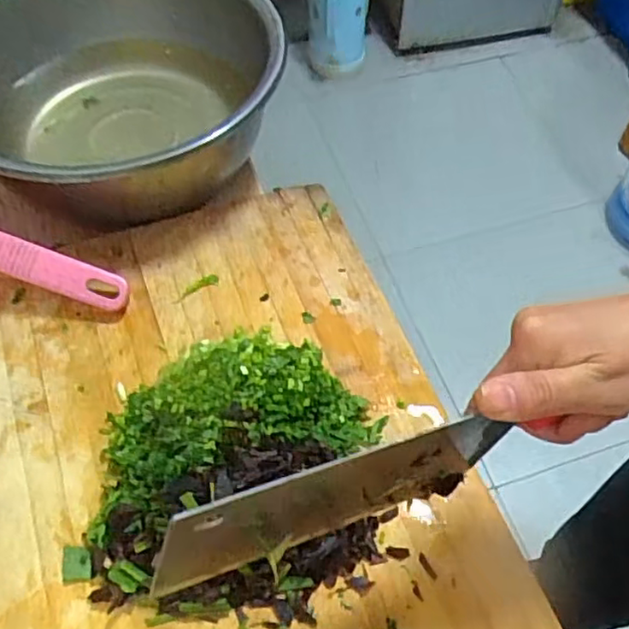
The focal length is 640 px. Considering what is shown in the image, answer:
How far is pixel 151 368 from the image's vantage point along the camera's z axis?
46.3 cm

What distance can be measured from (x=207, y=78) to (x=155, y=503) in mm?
418

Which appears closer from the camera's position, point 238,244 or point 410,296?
point 238,244

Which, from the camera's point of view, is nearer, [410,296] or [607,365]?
[607,365]

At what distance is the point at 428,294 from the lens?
1464 millimetres

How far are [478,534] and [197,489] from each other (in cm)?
17.6

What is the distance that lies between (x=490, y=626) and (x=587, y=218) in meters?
1.284

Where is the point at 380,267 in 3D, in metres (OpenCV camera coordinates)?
(0.154, -0.106, 1.487)

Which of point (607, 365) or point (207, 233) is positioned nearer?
point (607, 365)

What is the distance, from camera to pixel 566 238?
146.0 centimetres

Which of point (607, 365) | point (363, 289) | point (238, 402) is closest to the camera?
point (607, 365)

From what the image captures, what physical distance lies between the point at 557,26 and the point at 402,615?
191.0 cm

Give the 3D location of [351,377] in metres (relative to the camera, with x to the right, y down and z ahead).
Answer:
(0.027, 0.046, 0.461)

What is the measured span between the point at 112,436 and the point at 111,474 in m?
0.030

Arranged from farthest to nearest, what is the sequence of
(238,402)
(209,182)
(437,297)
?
(437,297)
(209,182)
(238,402)

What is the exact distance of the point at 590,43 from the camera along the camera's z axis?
1861 mm

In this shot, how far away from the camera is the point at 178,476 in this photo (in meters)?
0.375

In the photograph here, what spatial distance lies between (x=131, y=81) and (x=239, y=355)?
331 millimetres

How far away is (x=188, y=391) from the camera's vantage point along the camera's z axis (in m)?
0.428

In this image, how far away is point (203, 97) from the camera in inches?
24.23

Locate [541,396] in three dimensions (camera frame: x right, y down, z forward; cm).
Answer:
(9.0, 3.3, 24.7)

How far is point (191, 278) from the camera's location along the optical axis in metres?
0.505

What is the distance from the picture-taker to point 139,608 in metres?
0.368
